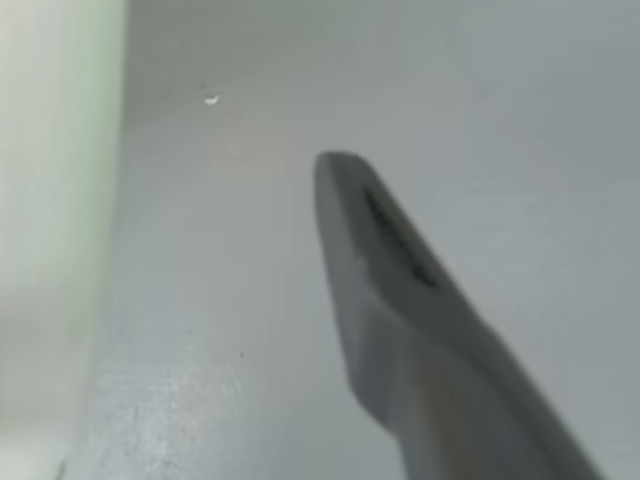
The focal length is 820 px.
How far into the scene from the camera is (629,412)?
1.046ft

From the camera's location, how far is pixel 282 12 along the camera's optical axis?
0.791 feet

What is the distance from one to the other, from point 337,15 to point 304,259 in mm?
81

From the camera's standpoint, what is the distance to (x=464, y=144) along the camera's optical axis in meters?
0.267

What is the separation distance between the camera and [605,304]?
29.8cm

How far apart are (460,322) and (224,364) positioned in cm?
21.5

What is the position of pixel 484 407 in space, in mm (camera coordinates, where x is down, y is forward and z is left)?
(15, 82, -14)

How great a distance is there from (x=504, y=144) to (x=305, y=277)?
7.5 centimetres

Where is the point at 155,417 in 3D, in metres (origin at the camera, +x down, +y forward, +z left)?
(0.064, 0.305, 0.060)

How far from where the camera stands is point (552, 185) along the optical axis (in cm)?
27.6

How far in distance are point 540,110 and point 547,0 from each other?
33 mm

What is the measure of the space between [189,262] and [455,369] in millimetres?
198

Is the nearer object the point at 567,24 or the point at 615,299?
the point at 567,24

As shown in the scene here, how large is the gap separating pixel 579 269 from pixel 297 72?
0.370ft

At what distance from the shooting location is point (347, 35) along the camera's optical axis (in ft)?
0.810

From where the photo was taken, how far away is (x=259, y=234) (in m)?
0.274

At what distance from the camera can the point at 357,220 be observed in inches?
3.97

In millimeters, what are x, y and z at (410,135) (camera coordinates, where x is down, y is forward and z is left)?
(-33, 264, -27)

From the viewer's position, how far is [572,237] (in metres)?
0.285
